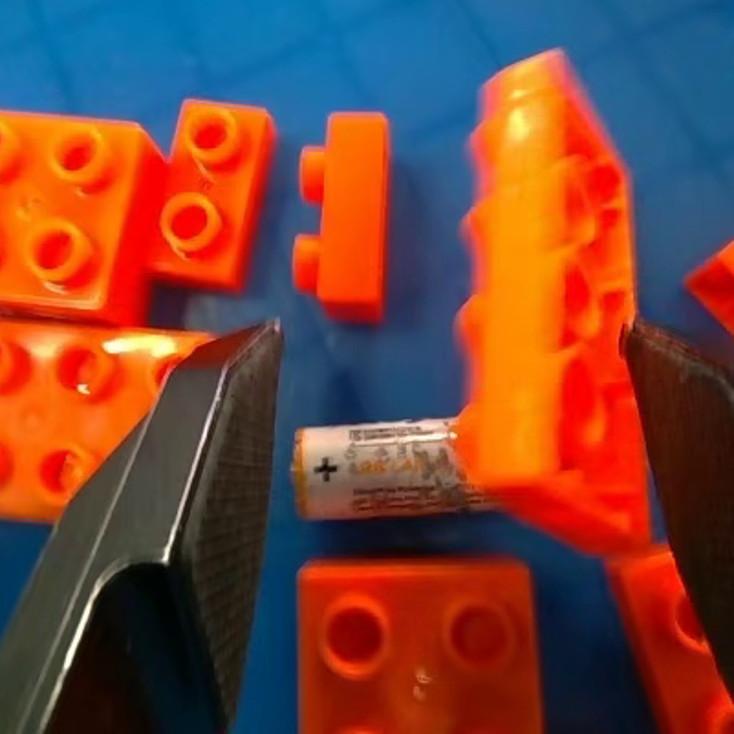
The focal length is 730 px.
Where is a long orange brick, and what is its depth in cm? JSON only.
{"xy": [553, 304], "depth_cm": 8.7}
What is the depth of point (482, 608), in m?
0.095
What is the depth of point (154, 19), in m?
0.150
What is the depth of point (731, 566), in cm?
7.2
